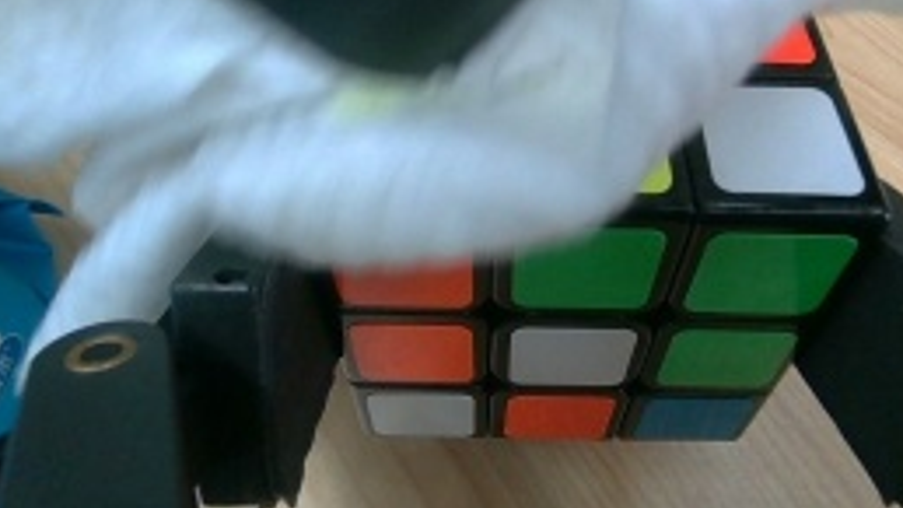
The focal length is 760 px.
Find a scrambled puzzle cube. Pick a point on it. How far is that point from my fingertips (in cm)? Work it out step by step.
Where the fingertips would meet: pixel (544, 233), depth ~ 11.2 cm
Scrambled puzzle cube: pixel (617, 338), depth ~ 8.3 cm
Ahead = object depth - fingertip depth = 8.3 - 11.2 = -2.9 cm
Right of the fingertips ~ 0.6 cm
Down from the fingertips ~ 0.9 cm
Total distance = sqrt(ahead**2 + right**2 + down**2) = sqrt((-2.9)**2 + 0.6**2 + 0.9**2) = 3.1 cm
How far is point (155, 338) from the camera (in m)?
0.065
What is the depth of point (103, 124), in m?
0.080
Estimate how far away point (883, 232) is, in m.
0.073
